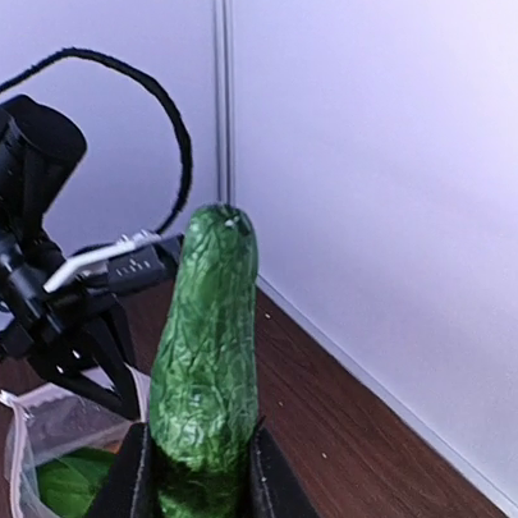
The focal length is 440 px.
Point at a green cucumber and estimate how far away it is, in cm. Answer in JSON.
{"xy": [204, 417], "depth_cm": 7.2}
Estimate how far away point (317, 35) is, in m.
0.59
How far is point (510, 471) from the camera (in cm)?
40.1
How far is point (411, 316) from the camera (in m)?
0.55
